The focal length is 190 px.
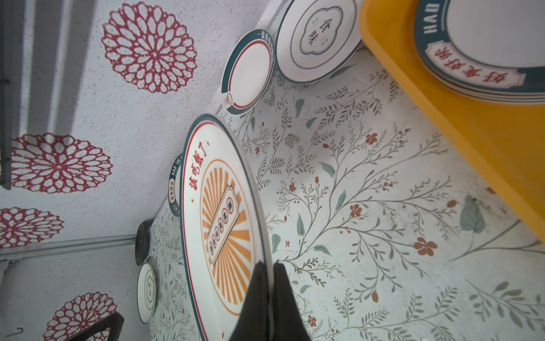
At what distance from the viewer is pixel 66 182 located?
52.3 cm

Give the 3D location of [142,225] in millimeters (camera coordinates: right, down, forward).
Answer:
(-526, 230, 779)

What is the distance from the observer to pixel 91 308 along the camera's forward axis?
2.103ft

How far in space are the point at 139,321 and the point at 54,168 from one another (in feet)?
1.87

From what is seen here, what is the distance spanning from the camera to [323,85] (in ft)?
1.02

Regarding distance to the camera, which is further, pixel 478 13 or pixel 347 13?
pixel 347 13

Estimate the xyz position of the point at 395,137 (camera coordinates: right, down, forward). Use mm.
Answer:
(152, -32, 231)

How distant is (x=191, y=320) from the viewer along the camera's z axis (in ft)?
1.58

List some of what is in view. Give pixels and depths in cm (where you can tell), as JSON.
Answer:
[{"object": "sunburst plate", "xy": [224, 218], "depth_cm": 15.4}, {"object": "plastic bin", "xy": [472, 141]}, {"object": "countertop", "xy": [368, 207], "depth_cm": 24.3}]

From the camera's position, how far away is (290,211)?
0.32 m

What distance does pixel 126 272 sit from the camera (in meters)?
0.76

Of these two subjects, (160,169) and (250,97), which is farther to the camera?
(160,169)

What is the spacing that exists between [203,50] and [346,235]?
18.23 inches

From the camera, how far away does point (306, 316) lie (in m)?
0.28

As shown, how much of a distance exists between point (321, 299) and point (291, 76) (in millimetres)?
334

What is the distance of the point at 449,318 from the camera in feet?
0.60

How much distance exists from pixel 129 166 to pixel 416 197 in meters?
0.69

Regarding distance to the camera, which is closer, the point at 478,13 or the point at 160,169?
the point at 478,13
